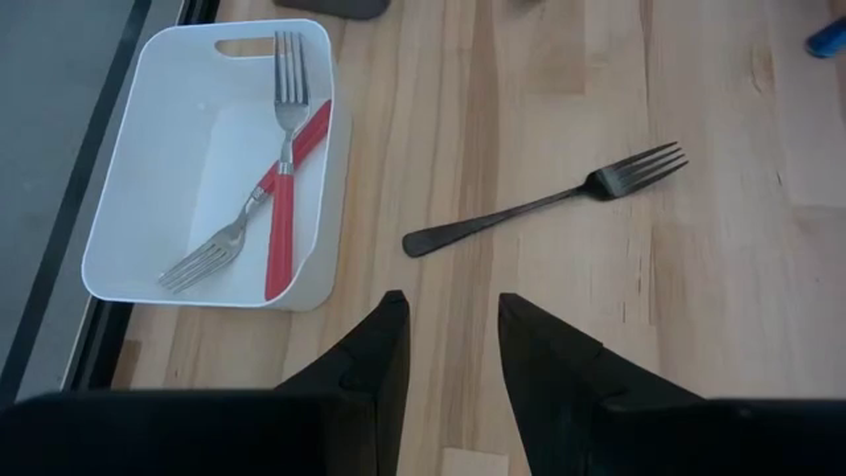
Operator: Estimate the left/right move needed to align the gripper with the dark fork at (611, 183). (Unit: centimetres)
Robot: right 12.3 centimetres
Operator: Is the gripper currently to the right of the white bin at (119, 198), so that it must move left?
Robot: yes
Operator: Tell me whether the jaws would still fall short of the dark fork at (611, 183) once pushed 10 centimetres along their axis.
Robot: yes
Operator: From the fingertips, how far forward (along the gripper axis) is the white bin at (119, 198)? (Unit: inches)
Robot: approx. 6.8 inches
